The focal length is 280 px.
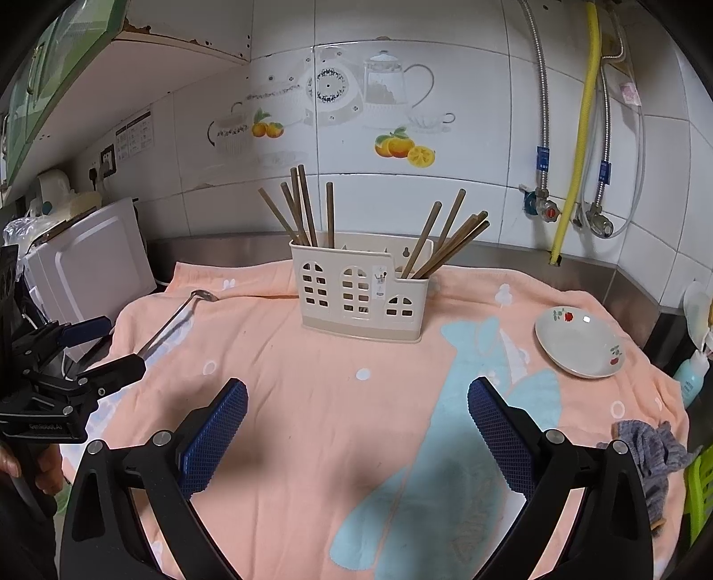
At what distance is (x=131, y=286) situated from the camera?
1.529ft

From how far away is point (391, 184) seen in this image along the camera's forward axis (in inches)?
16.96

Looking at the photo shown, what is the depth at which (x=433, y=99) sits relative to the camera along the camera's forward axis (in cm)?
33.6

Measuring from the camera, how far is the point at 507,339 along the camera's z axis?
0.400 metres

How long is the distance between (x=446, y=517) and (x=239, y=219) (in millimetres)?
588

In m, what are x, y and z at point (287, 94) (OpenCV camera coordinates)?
(-0.118, -0.362, 0.362)

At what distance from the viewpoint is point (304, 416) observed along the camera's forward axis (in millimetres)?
296

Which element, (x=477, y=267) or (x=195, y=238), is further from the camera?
(x=195, y=238)

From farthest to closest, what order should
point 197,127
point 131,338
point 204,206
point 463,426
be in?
1. point 204,206
2. point 197,127
3. point 131,338
4. point 463,426

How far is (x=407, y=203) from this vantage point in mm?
444

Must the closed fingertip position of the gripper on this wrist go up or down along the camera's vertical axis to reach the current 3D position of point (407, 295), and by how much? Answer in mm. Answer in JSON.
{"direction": "up", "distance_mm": 48}

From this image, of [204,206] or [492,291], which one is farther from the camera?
[204,206]

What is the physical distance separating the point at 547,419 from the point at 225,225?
66.1 cm

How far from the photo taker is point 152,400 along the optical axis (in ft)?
0.953

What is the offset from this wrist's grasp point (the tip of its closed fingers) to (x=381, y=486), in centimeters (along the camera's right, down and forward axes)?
(2.4, 14.1, 9.4)

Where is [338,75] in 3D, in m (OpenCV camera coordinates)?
(-0.029, -0.375, 0.336)

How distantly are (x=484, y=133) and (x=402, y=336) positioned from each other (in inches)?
14.18

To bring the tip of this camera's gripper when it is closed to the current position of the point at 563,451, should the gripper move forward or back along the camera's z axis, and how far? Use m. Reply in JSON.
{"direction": "back", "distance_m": 0.073}

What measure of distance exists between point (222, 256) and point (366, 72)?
0.456 m

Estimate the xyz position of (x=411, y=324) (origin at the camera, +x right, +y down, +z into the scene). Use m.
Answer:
(0.080, 0.030, 0.390)

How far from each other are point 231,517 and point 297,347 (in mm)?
259

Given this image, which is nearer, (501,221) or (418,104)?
(418,104)

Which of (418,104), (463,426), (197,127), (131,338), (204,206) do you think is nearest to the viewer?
(463,426)

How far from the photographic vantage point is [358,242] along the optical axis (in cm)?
40.1

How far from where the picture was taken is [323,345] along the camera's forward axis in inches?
15.87

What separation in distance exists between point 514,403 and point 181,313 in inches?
22.47

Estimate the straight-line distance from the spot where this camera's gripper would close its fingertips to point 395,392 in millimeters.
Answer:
217
